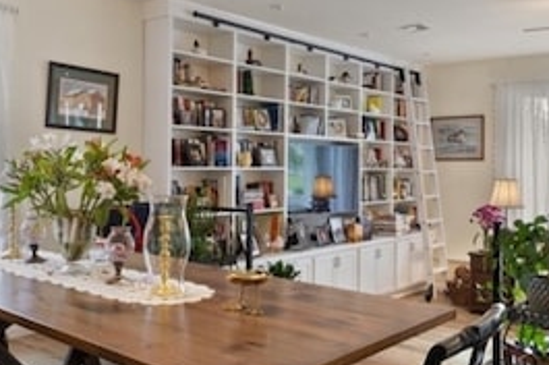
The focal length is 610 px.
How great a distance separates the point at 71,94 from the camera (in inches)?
168

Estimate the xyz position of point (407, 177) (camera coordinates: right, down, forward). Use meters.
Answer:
(1.53, -0.05, 6.92)

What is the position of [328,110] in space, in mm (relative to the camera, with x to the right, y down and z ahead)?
(534, -690, 5938)

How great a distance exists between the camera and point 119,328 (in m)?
1.57

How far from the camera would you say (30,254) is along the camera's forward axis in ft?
8.33

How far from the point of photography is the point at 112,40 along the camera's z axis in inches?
178

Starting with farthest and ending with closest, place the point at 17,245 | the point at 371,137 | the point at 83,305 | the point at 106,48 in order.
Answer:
the point at 371,137 > the point at 106,48 > the point at 17,245 > the point at 83,305

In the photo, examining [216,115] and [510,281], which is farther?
[216,115]

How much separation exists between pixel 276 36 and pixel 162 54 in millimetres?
1247

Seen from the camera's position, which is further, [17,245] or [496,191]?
[496,191]

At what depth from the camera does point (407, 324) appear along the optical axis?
162cm

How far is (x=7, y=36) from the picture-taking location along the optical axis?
389 cm

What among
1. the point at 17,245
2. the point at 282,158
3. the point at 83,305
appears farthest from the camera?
the point at 282,158

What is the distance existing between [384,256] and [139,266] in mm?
3959

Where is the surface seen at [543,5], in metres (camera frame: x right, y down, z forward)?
(2.03, -1.33, 4.58)

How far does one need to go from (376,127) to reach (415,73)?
980mm

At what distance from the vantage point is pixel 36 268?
2.35m

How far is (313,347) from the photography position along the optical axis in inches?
55.7

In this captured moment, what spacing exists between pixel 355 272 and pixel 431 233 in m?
1.57

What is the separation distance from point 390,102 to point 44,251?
4.87 meters

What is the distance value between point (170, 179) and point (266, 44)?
66.6 inches

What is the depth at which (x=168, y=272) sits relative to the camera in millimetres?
1973

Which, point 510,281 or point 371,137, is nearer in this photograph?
point 510,281
